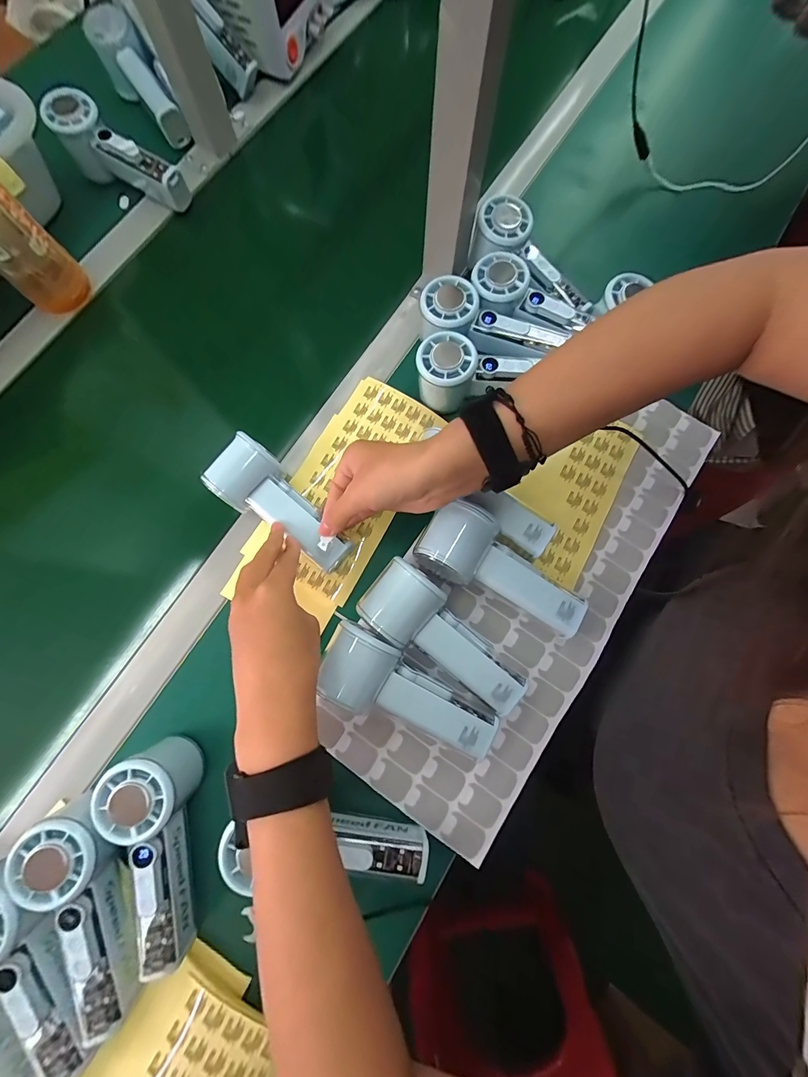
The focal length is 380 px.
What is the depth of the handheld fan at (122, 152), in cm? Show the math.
Endpoints: (42, 96), (185, 212)
Actual span: about 21.5 cm
Span in pixels = sqrt((185 - 42)^2 + (212 - 96)^2) = 184 px
Distance = focal length * actual span / span in pixels = 380 * 21.5 / 184 = 44.4 cm
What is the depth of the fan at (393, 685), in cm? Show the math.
Endpoints: (324, 652), (491, 745)
Actual span: about 15.9 cm
Span in pixels = sqrt((491 - 324)^2 + (745 - 652)^2) = 191 px
Distance = focal length * actual span / span in pixels = 380 * 15.9 / 191 = 31.6 cm
